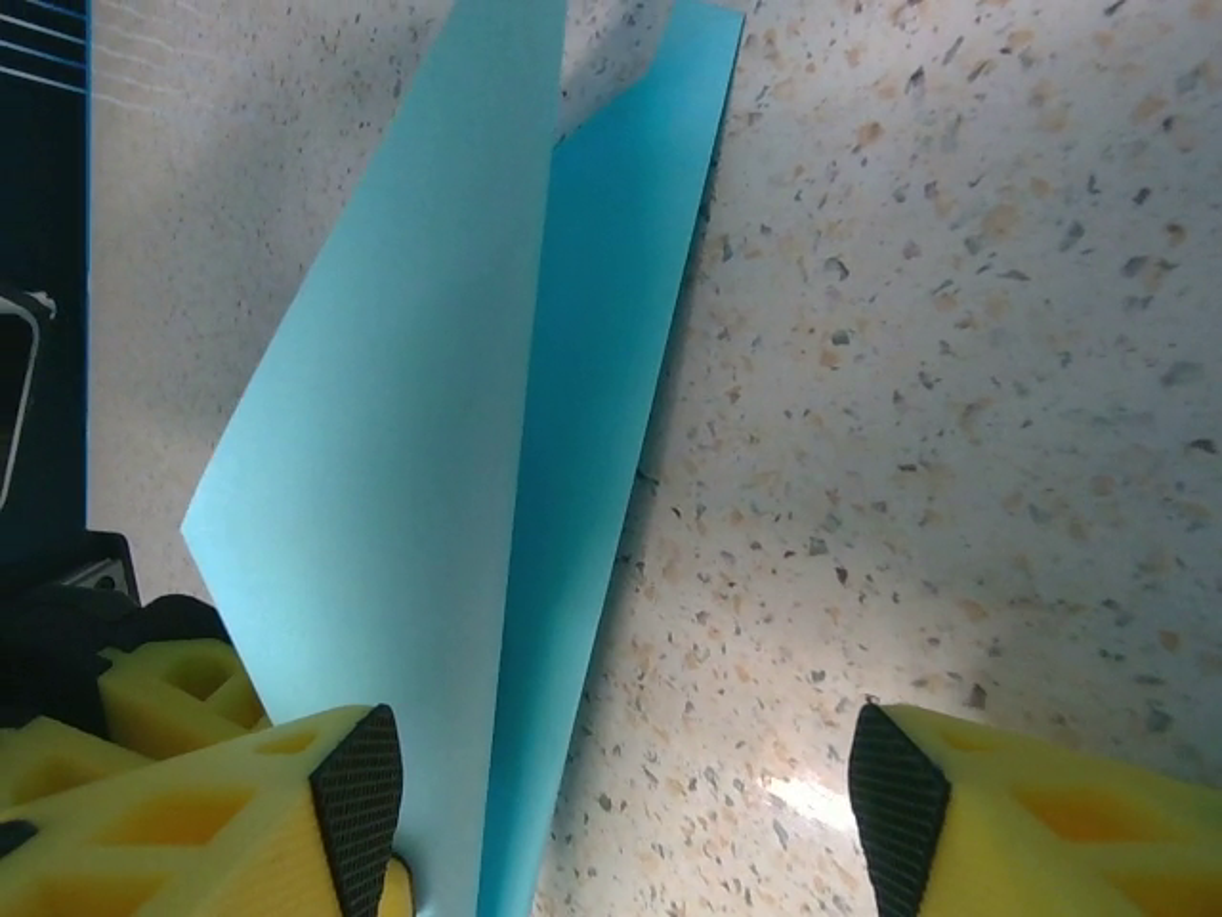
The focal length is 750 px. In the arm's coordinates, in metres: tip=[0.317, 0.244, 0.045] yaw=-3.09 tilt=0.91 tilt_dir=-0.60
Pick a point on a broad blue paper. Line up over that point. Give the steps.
Broad blue paper: pixel (631, 172)
Where the gripper would land: (790, 688)
Gap right in the picture ≈ -0.028 m
Gap up in the picture ≈ 0.092 m
Picture right, in the arm's axes = (cos(yaw), sin(yaw)) = (cos(-3.09), sin(-3.09)) = (-0.999, -0.052)
Picture up, in the arm's axes = (-sin(yaw), cos(yaw)) = (0.052, -0.999)
Move = gap right × picture right + gap up × picture up = -0.028 × (-0.999, -0.052) + 0.092 × (0.052, -0.999) = (0.033, -0.090) m
New position = tip + move = (0.317, 0.244) + (0.033, -0.090) = (0.350, 0.154) m
Distance to move = √(0.033² + (-0.090)²) = 0.096 m
Lined up to begin with (within 0.02 m)? 0.096 ≥ 0.02, so no
